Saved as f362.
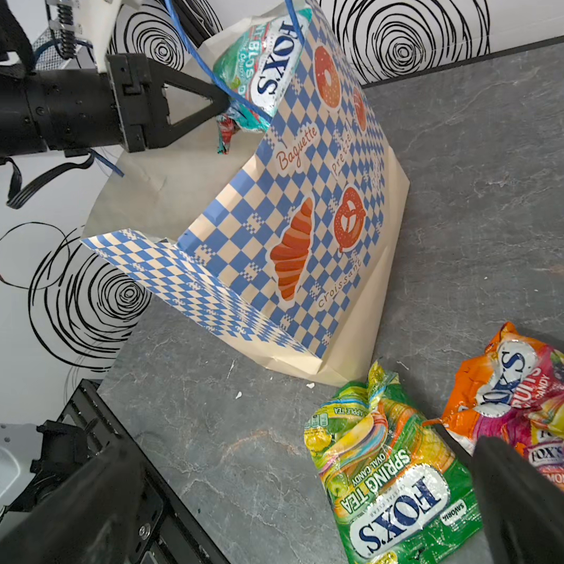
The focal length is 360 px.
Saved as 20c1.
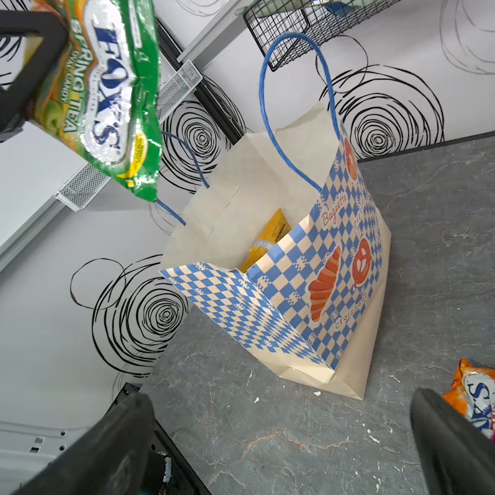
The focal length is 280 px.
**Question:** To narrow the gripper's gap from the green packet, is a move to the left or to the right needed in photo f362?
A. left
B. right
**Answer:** B

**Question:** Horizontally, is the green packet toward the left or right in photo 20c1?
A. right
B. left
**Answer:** B

